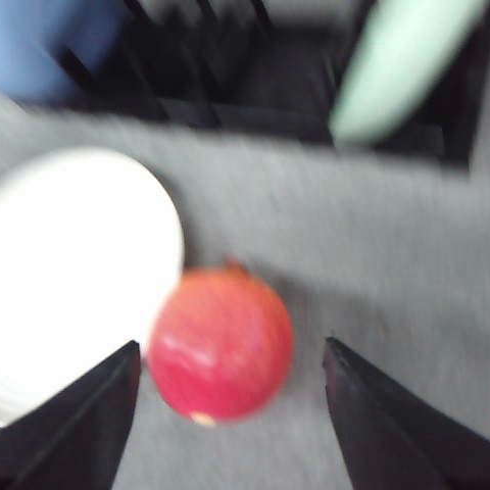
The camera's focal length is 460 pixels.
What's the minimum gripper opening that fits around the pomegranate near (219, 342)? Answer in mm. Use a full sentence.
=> The pomegranate near (219, 342) has a width of 68 millimeters.
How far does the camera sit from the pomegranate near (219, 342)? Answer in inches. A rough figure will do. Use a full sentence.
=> The pomegranate near (219, 342) sits 8 inches from the camera.
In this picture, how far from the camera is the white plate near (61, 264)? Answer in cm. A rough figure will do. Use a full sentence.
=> The white plate near (61, 264) is at a depth of 35 centimeters.
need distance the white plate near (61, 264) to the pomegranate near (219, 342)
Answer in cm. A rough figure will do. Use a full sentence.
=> A straight line from the white plate near (61, 264) to the pomegranate near (219, 342) would be 19 centimeters long.
